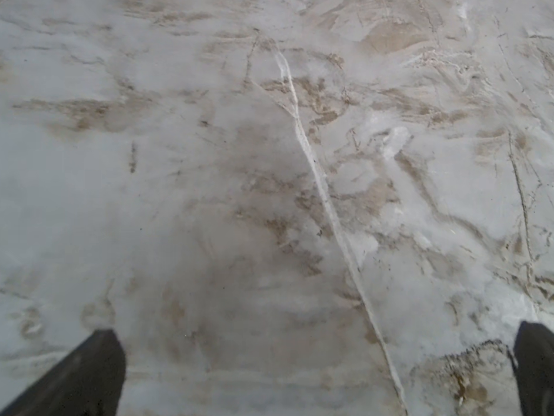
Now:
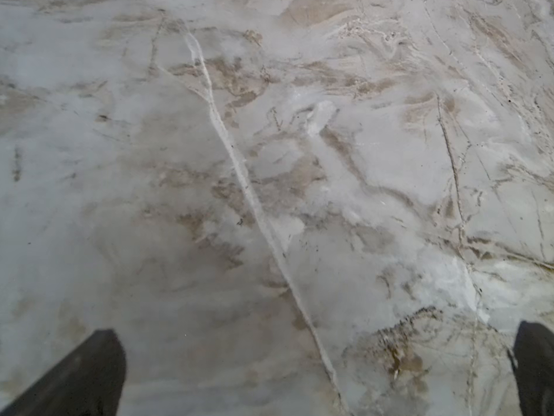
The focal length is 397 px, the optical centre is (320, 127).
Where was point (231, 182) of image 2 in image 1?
[312, 194]
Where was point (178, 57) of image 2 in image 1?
[269, 73]
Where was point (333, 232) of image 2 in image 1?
[405, 253]
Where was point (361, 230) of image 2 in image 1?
[431, 255]
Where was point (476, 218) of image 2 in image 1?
[545, 257]
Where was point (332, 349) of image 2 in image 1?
[401, 367]
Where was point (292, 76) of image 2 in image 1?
[370, 100]
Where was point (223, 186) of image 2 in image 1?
[305, 198]
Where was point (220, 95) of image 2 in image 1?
[304, 112]
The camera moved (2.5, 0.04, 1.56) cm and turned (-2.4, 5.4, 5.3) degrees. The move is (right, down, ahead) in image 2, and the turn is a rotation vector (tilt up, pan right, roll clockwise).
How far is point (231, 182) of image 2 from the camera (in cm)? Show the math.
Match in image 1: (312, 194)
Lens distortion: small
Without the rotation = (312, 194) rotated by (2.4, -5.4, -5.3) degrees = (280, 180)
Disparity in x = 280 - 231 = 49 px
Pixels from centre = 280 - 320 = -40 px
Depth = (focal length · move right - pixels from centre · move ahead) / disparity = (397 · 2.5 - (-40) · 1.56) / 49 = (992.5 - (-62.4)) / 49 = 1054.9 / 49 = 21.5 cm
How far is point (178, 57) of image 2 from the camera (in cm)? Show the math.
Match in image 1: (269, 73)
Lens distortion: small
Without the rotation = (269, 73) rotated by (2.4, -5.4, -5.3) degrees = (224, 62)
Disparity in x = 224 - 178 = 46 px
Pixels from centre = 224 - 320 = -96 px
Depth = (focal length · move right - pixels from centre · move ahead) / disparity = (397 · 2.5 - (-96) · 1.56) / 46 = (992.5 - (-149.76)) / 46 = 1142.26 / 46 = 24.8 cm
